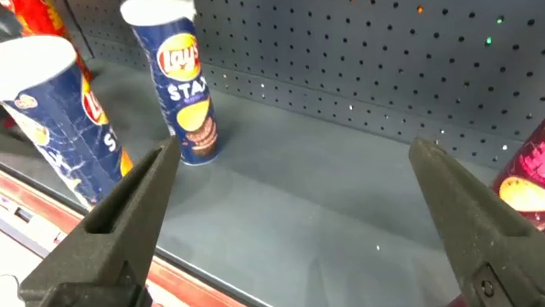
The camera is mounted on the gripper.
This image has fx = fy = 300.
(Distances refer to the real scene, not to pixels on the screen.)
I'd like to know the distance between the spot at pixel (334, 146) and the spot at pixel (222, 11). 25.2 cm
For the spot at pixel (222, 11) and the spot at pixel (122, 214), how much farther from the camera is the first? 35.3 cm
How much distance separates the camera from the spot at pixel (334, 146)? 43.7 cm
